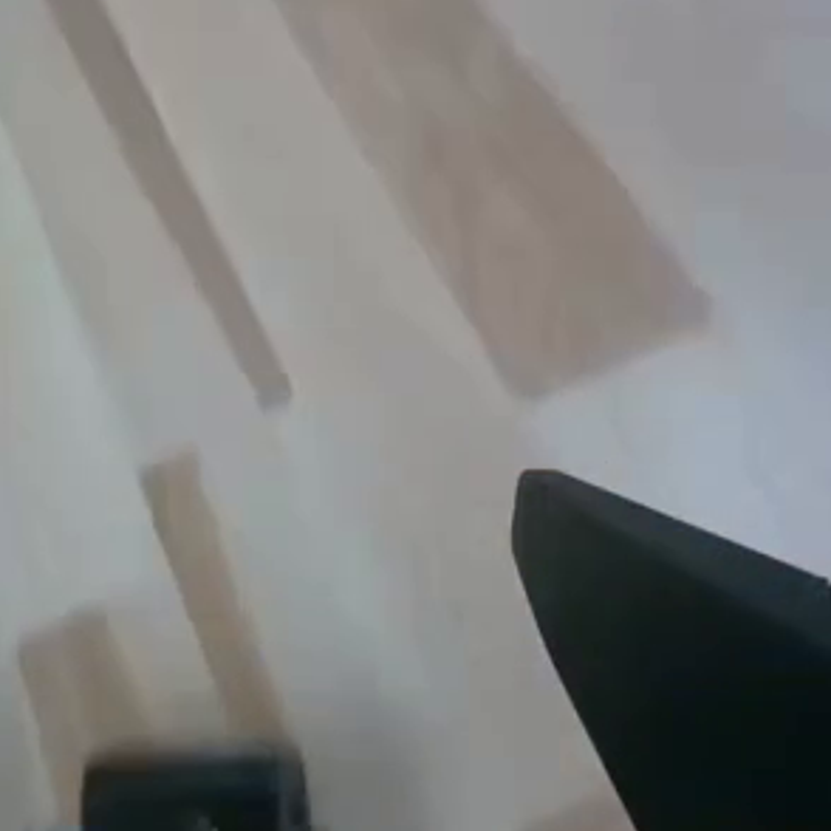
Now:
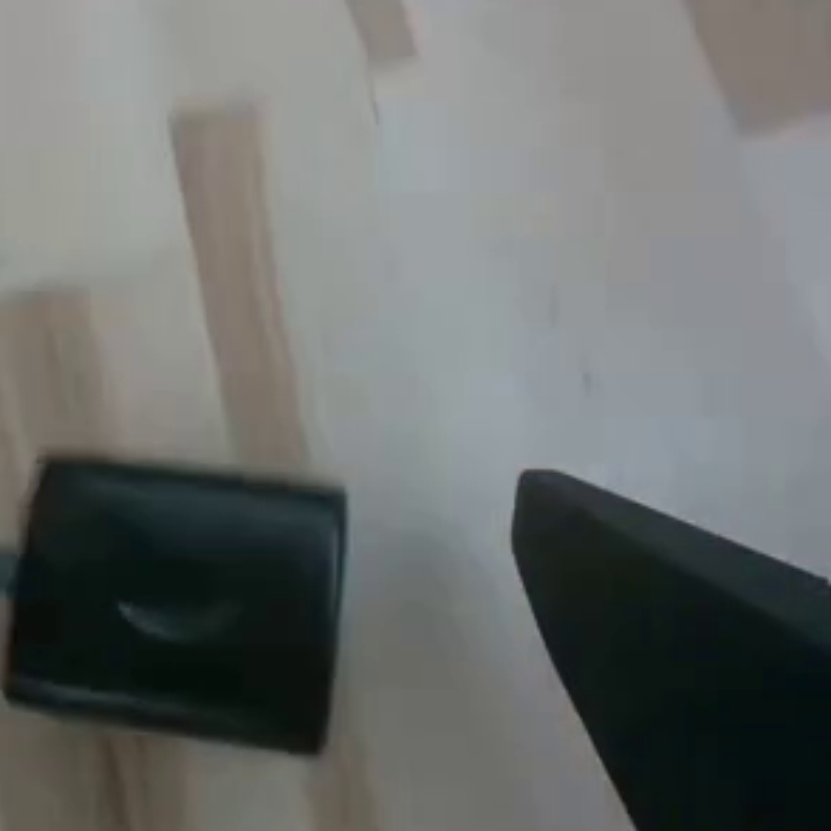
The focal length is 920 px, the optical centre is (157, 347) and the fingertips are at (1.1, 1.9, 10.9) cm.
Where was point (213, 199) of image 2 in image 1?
[179, 527]
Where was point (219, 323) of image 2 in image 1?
[200, 622]
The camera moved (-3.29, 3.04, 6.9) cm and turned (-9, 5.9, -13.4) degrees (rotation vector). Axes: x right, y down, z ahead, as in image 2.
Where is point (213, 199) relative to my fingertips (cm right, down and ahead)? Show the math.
Same point in image 1: (179, 527)
Lens distortion: small
With the camera's turn undone = (179, 527) rotated by (9, -5.9, 13.4) degrees = (60, 371)
Parallax in y = 371 − 199 = 172 px
Pixels from centre = 371 − 347 = 24 px
Depth = (focal length × move down − pixels from centre × move ahead) ÷ parallax = (920 × 3.04 − 24 × 6.9) ÷ 172 = (2796.8 − 165.6) ÷ 172 = 2631.2 ÷ 172 = 15.3 cm
Right of the camera = (x − centre x) × depth ÷ focal length = (213 − 157) × 15.3 ÷ 920 = 0.9 cm
Down from the camera = (y − centre y) × depth ÷ focal length = (199 − 347) × 15.3 ÷ 920 = -2.5 cm
From the fingertips = (right, down, depth) − fingertips = (0.9, -2.5, 15.3) − (1.1, 1.9, 10.9) = (-0.2, -4.4, 4.4) cm
Would closing now pinch that exact spot? no
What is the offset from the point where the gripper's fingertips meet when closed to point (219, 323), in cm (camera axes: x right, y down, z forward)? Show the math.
Same point in image 1: (200, 622)
Lens distortion: small
With the camera's turn undone = (200, 622) rotated by (9, -5.9, 13.4) degrees = (59, 464)
Parallax in x = 59 − 219 = -160 px
Pixels from centre = 59 − 157 = -98 px
Depth = (focal length × move right − pixels from centre × move ahead) ÷ parallax = (920 × (-3.29) − (-98) × 6.9) ÷ (-160) = (-3026.8 − (-676.2)) ÷ (-160) = -2350.6 ÷ (-160) = 14.7 cm
Right of the camera = (x − centre x) × depth ÷ focal length = (219 − 157) × 14.7 ÷ 920 = 1.0 cm
Down from the camera = (y − centre y) × depth ÷ focal length = (323 − 347) × 14.7 ÷ 920 = -0.4 cm
From the fingertips = (right, down, depth) − fingertips = (1.0, -0.4, 14.7) − (1.1, 1.9, 10.9) = (-0.1, -2.3, 3.8) cm
Would closing now pinch that exact spot? no
